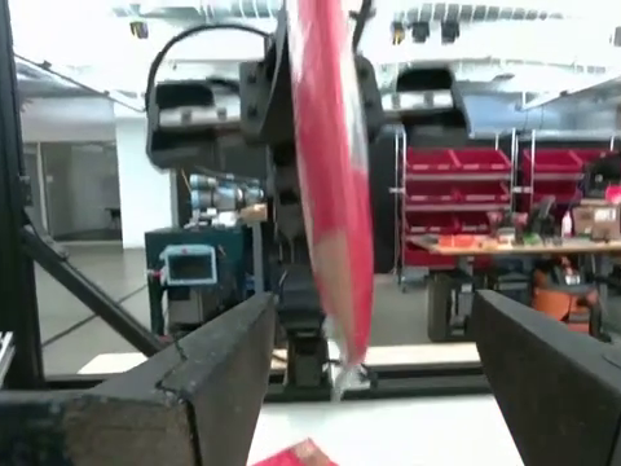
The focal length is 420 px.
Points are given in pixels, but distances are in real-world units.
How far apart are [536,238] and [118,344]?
3.068m

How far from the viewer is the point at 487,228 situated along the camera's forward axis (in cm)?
343.2

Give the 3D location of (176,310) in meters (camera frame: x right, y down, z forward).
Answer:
(-0.820, 0.475, 2.610)

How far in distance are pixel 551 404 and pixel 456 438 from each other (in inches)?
17.19

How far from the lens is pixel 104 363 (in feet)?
2.156

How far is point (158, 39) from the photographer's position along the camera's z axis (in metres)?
4.065

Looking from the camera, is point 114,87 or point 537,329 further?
point 114,87

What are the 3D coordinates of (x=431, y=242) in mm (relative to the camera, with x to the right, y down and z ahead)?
(882, 71, 2996)

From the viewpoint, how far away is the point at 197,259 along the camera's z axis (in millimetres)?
2493

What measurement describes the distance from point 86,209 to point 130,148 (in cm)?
86.7

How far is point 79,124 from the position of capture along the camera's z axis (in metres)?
4.816

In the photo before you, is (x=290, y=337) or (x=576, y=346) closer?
(x=576, y=346)

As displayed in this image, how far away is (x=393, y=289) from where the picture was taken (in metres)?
4.097

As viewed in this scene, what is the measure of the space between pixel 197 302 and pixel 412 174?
6.858ft

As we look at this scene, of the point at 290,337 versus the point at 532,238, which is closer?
the point at 290,337

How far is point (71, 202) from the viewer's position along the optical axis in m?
4.895

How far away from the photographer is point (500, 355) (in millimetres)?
89

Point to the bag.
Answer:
(333, 194)
